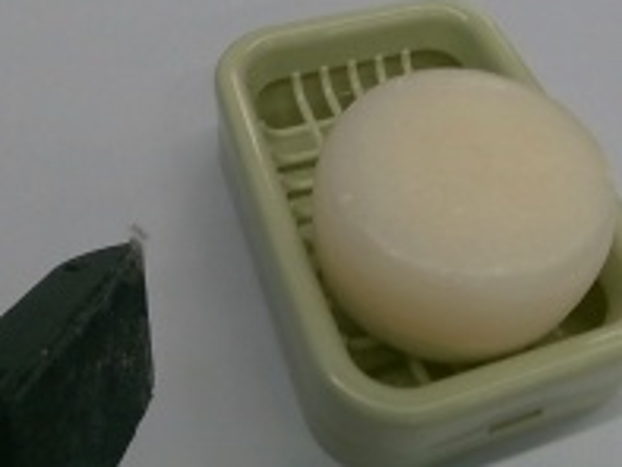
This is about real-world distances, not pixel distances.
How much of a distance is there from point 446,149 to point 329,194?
1.15 inches

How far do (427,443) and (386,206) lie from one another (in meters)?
0.05

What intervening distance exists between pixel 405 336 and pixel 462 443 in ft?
0.09

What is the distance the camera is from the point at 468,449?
156mm

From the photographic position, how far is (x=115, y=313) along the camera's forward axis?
0.288ft

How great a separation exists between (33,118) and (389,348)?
139 millimetres

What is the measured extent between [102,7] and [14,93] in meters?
0.05

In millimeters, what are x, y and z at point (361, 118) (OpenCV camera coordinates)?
(12, -28, 166)

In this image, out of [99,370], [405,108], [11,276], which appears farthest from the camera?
[11,276]

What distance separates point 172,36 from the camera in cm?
24.3

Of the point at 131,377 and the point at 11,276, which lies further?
the point at 11,276

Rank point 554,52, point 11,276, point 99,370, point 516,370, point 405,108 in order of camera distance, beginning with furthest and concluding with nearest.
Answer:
point 554,52 > point 11,276 > point 405,108 > point 516,370 > point 99,370

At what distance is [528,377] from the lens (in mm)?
139

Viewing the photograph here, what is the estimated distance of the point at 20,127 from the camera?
8.58 inches

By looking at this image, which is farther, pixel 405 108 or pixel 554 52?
pixel 554 52

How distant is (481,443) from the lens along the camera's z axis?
0.16 meters

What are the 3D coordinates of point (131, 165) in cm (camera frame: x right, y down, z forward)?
(-5.4, -2.1, 21.0)

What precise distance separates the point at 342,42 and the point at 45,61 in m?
0.10

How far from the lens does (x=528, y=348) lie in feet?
0.51

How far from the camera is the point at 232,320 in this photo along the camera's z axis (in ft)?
0.59

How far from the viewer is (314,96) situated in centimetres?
20.6

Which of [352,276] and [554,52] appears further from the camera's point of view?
[554,52]

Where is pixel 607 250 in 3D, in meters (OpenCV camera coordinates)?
(0.068, 0.004, 0.155)
